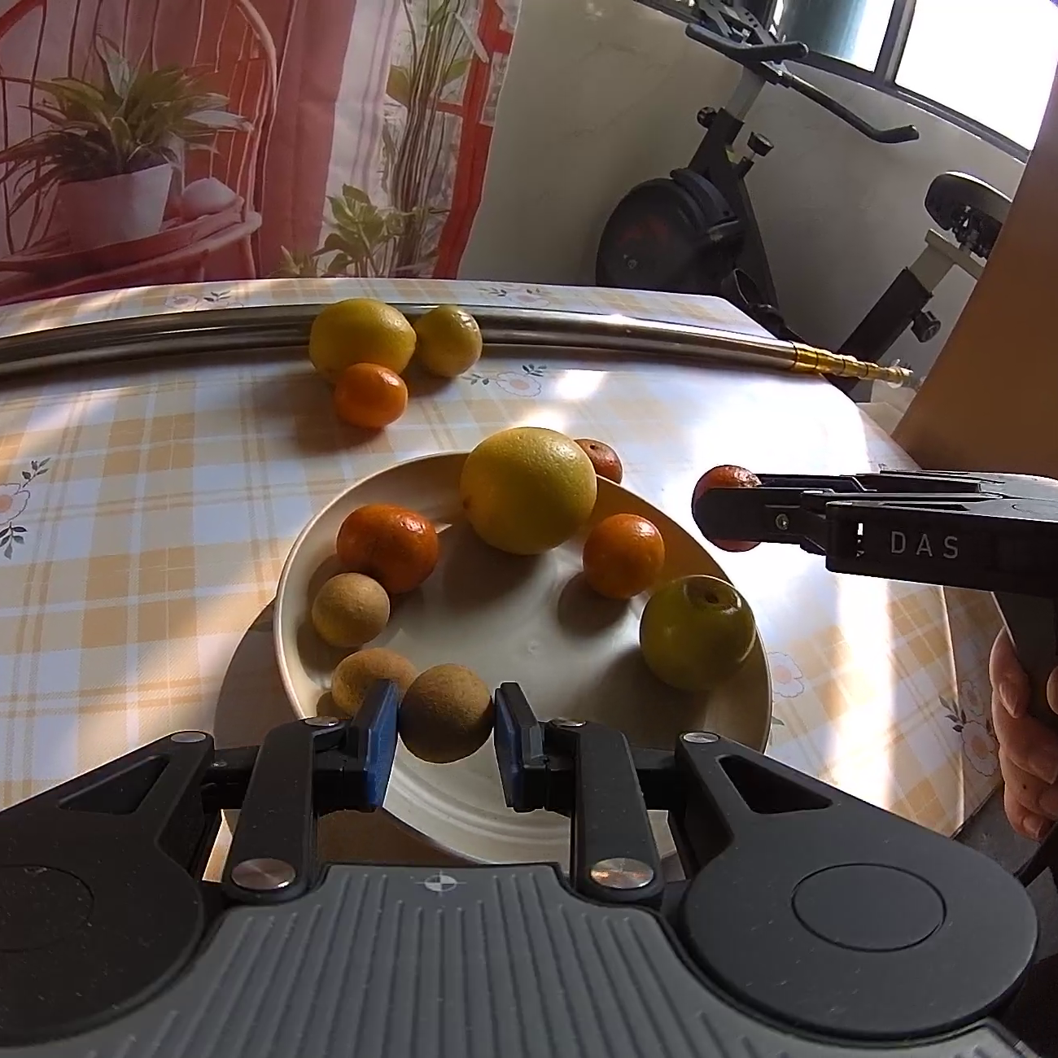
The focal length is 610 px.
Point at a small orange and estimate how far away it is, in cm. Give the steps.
Location: (370, 395)
Edge pixels: (334, 381), (403, 412)
Span in the image = sqrt((403 - 334)^2 + (412 - 381)^2) = 76 px
Physical span: about 4.0 cm
Distance from the camera = focal length * physical span / span in the image = 610 * 4.0 / 76 = 32.1 cm
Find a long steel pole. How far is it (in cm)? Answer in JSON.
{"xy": [47, 347], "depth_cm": 31.2}
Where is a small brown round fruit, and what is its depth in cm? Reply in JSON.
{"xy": [446, 713], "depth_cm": 13.8}
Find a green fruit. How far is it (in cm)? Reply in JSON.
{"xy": [696, 633], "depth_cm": 21.6}
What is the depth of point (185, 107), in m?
0.496
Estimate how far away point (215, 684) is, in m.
0.210
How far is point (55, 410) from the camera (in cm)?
30.2
